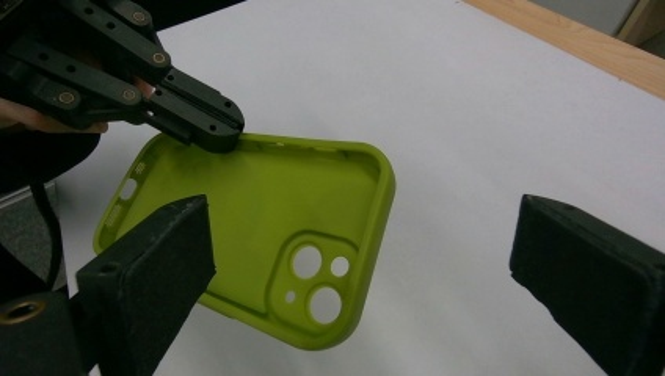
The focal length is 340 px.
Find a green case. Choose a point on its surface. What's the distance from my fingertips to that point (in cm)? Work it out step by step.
Where the fingertips would meet: at (358, 207), depth ≈ 11.2 cm
Green case: at (301, 191), depth ≈ 14.2 cm
Forward = object depth - fingertip depth = 14.2 - 11.2 = 3.0 cm
Right of the fingertips ≈ -2.1 cm
Down from the fingertips ≈ -0.5 cm
Total distance = √(forward² + right² + down²) = √(3.0² + (-2.1)² + (-0.5)²) = 3.7 cm
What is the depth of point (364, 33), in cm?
40.9
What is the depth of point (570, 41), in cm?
39.7
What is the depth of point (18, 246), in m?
1.03
